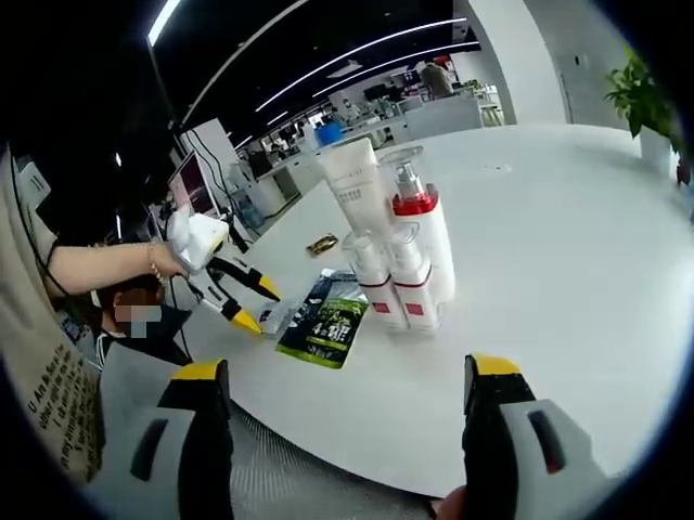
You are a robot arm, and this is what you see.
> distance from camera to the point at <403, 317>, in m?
about 0.209 m
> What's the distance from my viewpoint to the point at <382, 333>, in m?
about 0.241 m
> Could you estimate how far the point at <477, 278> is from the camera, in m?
about 0.237 m
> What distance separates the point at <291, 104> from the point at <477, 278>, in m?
about 5.525 m
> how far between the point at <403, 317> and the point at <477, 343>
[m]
about 0.079 m
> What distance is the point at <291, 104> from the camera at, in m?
about 4.239 m
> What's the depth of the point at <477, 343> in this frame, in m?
about 0.179 m
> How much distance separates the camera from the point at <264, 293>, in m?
about 0.346 m
